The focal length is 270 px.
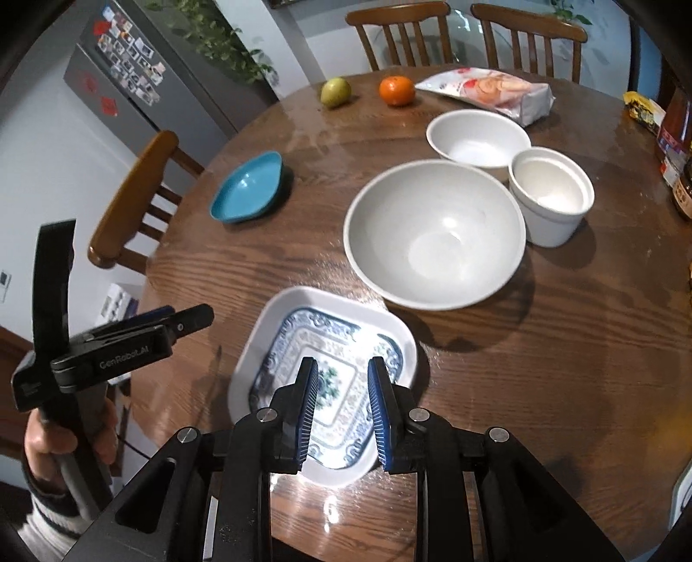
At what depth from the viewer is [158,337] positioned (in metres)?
0.13

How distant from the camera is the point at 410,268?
237mm

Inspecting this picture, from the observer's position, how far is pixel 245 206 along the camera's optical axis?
370mm

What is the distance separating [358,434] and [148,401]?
12.44 inches

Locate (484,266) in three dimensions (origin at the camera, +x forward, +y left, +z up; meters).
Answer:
(0.197, -0.116, 0.024)

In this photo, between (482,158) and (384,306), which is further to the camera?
(482,158)

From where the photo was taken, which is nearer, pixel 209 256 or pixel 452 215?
pixel 452 215

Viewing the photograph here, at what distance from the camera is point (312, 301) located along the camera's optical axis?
24.2cm

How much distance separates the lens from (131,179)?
1.475 feet

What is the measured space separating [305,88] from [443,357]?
721 mm

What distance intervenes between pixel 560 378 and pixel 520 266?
106 mm

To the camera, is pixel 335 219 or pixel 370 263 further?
pixel 335 219

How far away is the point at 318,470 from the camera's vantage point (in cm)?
18.7

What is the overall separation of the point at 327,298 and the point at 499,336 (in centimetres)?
15.0

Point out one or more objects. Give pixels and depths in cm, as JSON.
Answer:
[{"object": "medium white bowl", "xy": [478, 136], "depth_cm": 25.4}, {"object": "pear", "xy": [335, 92], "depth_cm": 38.9}, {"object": "snack bag", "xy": [489, 93], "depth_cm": 25.5}, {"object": "big white bowl", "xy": [435, 234], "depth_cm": 23.8}, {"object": "small white cup-bowl", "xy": [552, 195], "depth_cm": 18.7}]

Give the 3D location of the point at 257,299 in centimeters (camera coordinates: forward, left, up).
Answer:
(28.9, 9.7, -0.5)

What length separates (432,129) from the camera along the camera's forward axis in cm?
24.5

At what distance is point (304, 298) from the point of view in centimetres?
24.3
